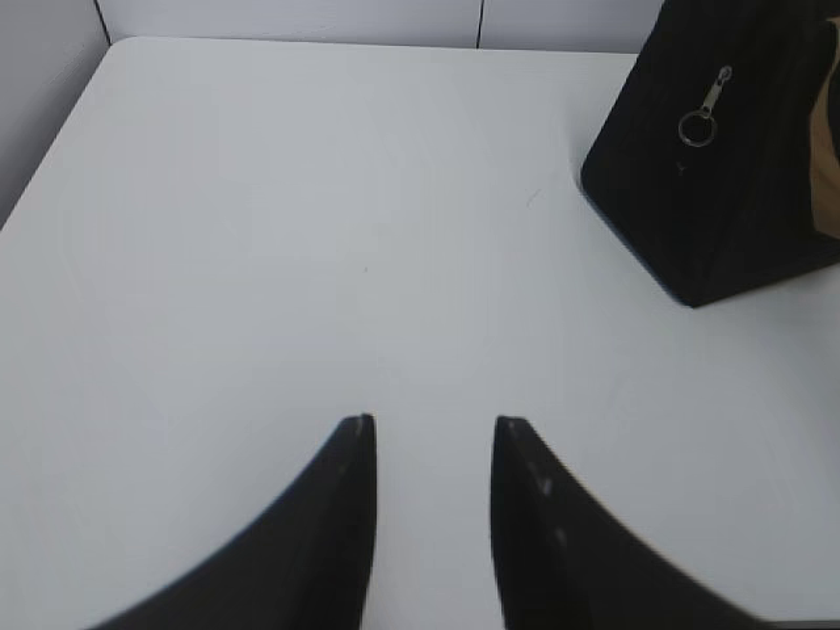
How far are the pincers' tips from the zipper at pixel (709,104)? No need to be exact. roughly 15 inches
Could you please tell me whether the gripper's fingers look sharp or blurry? Somewhat blurry.
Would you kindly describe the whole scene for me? A mostly empty, pale tabletop fills the view, with two dark gripper fingers reaching in from the bottom edge. In the upper right corner sits a black item with a ring-shaped pull on it, and part of something tan shows at the right edge.
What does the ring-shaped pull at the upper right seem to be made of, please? It seems to be made of metal.
